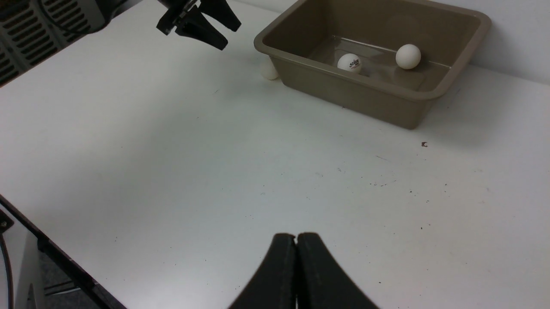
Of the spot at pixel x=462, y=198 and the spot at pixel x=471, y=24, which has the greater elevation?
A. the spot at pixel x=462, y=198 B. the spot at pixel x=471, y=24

B

